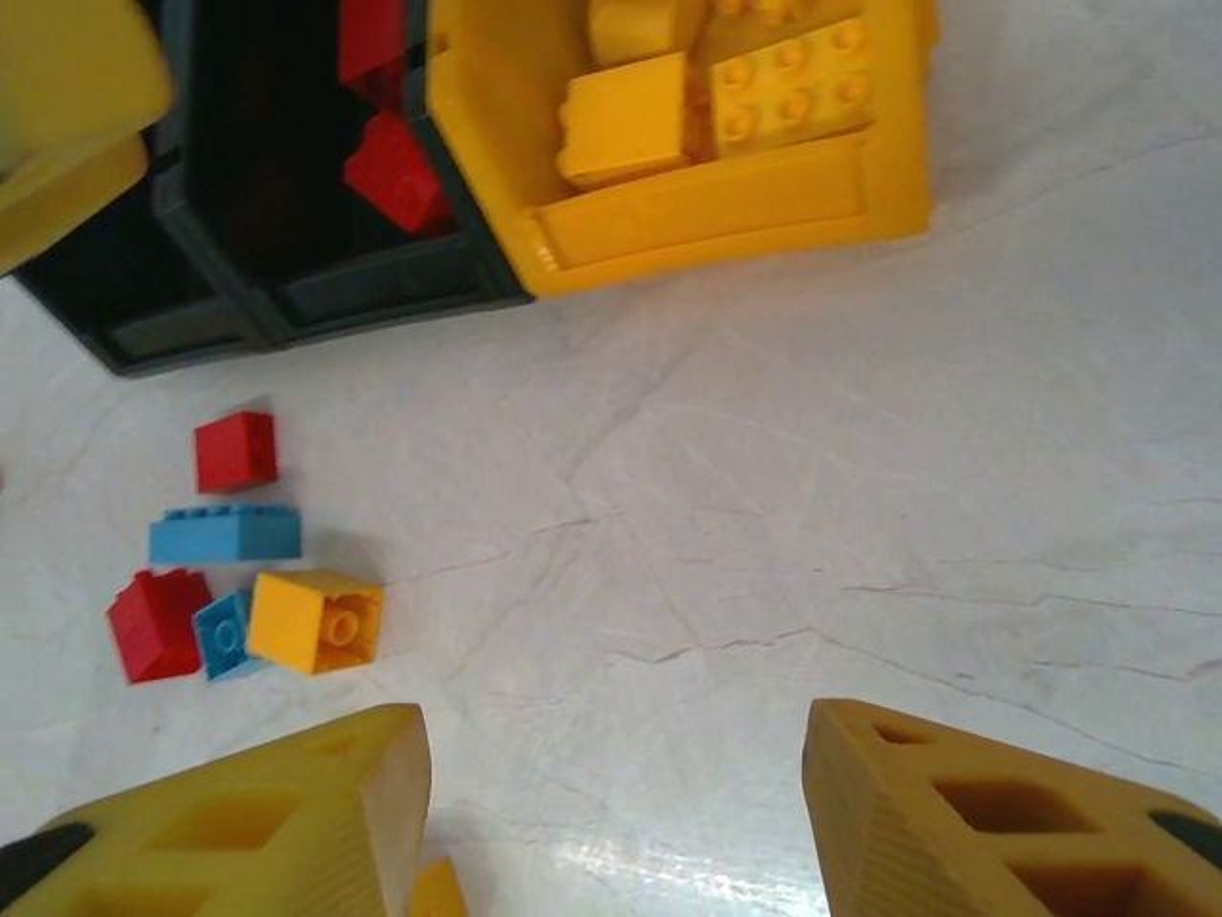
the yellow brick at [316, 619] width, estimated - 1.9 inches
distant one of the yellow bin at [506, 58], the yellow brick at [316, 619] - The yellow brick
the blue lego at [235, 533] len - 2.7 inches
